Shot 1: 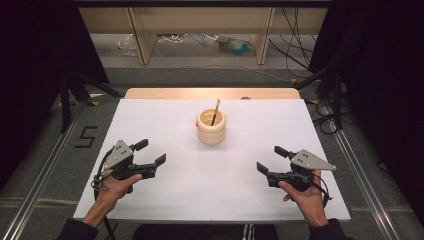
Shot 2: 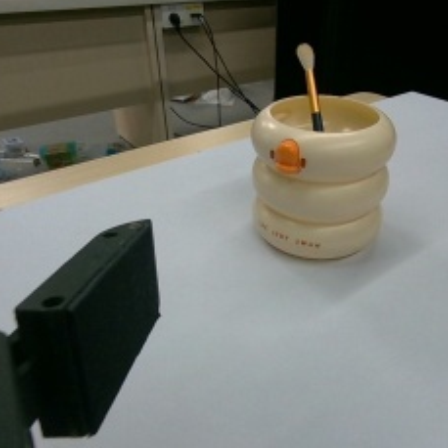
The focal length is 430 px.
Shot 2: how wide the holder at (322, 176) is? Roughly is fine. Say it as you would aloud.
Ten centimetres.
